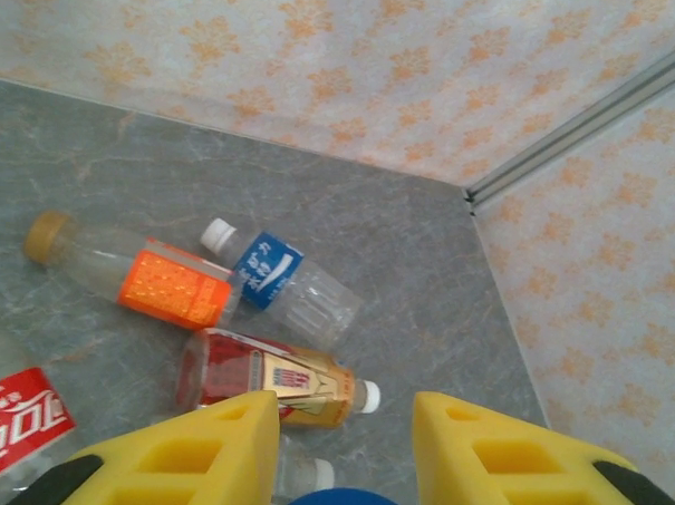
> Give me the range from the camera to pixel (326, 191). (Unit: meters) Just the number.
0.571
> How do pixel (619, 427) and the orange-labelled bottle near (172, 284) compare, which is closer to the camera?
orange-labelled bottle near (172, 284)
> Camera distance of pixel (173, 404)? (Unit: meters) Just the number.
0.356
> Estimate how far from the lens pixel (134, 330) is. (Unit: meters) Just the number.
0.362
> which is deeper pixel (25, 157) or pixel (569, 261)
pixel (569, 261)
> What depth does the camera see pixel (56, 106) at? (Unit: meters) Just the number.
0.403
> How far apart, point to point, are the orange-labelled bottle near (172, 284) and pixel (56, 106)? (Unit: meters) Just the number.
0.220
